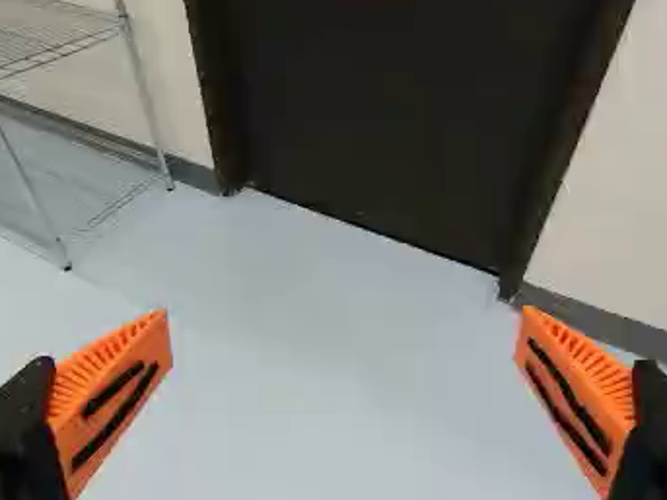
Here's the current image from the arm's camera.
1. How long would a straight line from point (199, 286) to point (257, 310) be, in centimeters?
17.1
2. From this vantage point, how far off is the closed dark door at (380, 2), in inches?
36.8
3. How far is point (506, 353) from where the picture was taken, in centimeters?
106.9
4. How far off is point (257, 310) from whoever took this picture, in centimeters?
113.0
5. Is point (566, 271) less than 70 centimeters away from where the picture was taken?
nope
